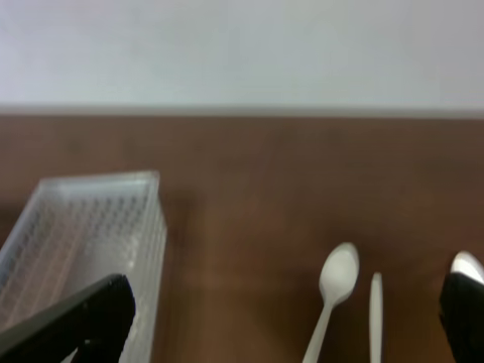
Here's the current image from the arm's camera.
[INFO] the spoon at (340, 270) lateral offset from jaws: 6.4 cm right
[INFO] forward distance from the jaw tips along the gripper's pointing direction to the spoon at (340, 270): 21.3 cm
